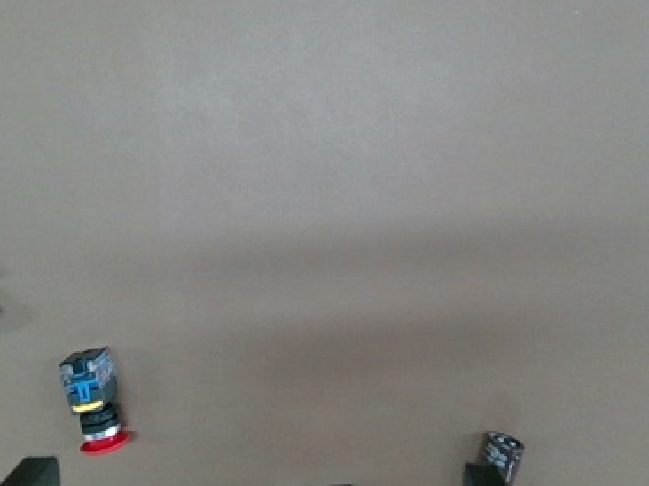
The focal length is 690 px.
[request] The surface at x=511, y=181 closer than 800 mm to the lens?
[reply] Yes.
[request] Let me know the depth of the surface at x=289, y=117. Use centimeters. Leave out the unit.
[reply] 53.4
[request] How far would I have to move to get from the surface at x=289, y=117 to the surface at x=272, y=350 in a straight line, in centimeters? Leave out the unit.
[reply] 18.7
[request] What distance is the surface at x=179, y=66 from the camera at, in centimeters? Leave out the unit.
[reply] 52.9
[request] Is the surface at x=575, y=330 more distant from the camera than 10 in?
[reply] Yes.
